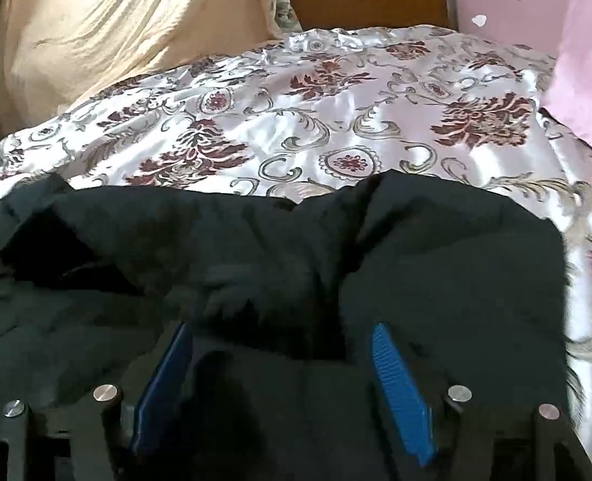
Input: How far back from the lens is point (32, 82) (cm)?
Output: About 79.0 cm.
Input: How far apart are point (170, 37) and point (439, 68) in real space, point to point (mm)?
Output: 787 mm
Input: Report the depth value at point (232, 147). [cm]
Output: 39.8 cm, roughly.
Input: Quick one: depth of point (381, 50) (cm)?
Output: Somewhere near 66.8 cm.
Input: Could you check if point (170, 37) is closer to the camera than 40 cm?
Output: No
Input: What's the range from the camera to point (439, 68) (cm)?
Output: Roughly 59.7 cm from the viewpoint.
